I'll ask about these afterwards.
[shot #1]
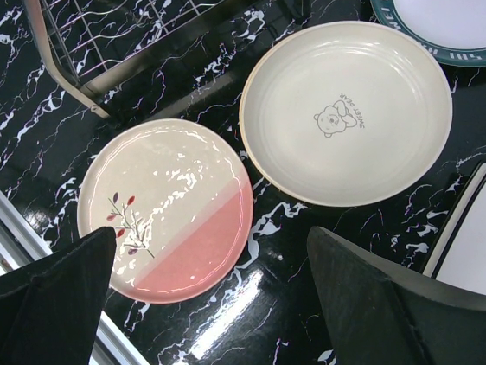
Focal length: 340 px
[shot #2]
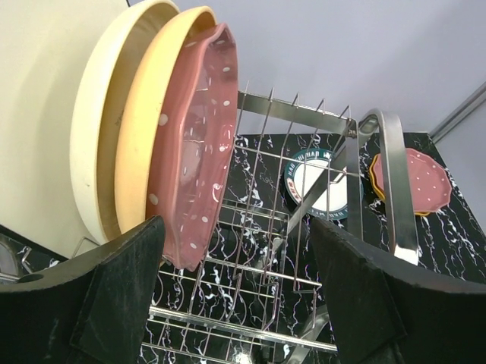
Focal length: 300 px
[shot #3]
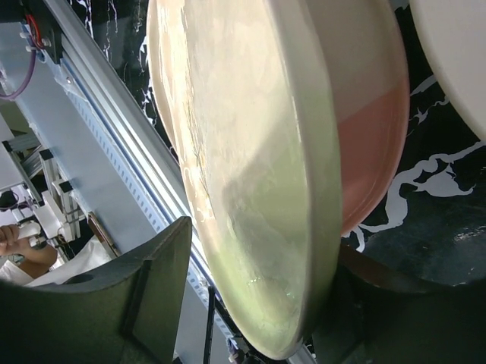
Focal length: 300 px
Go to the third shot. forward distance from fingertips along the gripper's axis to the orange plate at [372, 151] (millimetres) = 25
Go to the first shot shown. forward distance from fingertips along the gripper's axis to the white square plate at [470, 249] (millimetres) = 71
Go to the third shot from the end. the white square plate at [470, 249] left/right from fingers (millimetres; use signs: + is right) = +232
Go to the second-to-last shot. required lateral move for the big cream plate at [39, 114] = left
